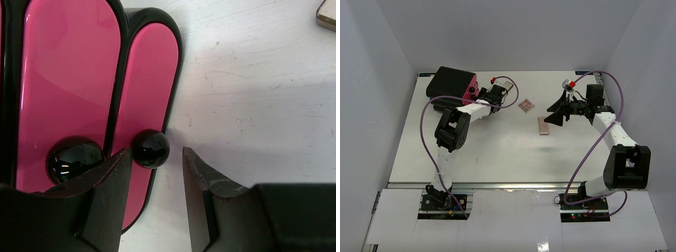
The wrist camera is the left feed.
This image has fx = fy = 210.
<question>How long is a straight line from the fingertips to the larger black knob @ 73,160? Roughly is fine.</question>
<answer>6 cm</answer>
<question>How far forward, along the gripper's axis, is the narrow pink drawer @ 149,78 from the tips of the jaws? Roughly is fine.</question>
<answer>4 cm</answer>
